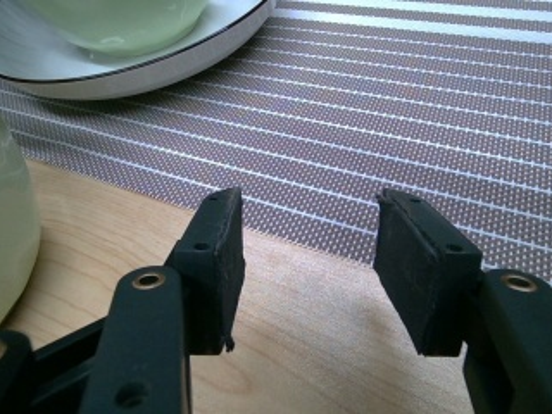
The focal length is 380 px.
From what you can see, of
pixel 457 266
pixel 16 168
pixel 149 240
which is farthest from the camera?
pixel 149 240

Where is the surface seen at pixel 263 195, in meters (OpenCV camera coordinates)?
(-0.005, -0.005, 0.152)

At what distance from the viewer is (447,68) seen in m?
0.186

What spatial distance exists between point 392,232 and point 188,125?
127 mm

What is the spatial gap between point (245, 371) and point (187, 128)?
11.8 centimetres

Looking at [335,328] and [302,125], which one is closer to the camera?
[335,328]

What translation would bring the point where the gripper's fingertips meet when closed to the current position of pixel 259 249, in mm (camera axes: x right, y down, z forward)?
(-16, 9, 24)

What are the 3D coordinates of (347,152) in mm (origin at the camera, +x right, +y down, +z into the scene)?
(31, -23, 160)

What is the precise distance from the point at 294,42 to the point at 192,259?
0.601ft

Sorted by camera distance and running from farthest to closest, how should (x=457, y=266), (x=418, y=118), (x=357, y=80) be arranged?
(x=357, y=80) → (x=418, y=118) → (x=457, y=266)

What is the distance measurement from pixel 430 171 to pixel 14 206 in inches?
5.73

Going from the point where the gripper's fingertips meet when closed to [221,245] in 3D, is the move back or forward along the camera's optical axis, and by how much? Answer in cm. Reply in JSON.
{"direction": "back", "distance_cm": 3.7}

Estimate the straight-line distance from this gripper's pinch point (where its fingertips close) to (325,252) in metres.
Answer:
0.023

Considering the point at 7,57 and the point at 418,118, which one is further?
the point at 7,57

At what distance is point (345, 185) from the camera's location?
0.489ft

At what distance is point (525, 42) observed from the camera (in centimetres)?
19.0

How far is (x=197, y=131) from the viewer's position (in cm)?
18.1

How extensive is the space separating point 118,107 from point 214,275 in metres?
0.163

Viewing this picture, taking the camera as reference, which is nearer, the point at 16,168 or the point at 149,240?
the point at 16,168

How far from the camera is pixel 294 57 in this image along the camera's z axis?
0.209m

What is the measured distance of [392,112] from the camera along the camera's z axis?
6.72 inches

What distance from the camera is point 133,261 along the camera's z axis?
141mm

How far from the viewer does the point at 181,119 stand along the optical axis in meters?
0.188

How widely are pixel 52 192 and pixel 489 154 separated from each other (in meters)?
0.188

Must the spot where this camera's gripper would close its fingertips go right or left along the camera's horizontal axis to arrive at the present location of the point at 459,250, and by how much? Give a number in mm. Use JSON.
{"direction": "right", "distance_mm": 25}

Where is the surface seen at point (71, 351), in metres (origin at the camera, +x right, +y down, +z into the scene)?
(-0.035, 0.025, 0.064)

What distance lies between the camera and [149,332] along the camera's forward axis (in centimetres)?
5.6
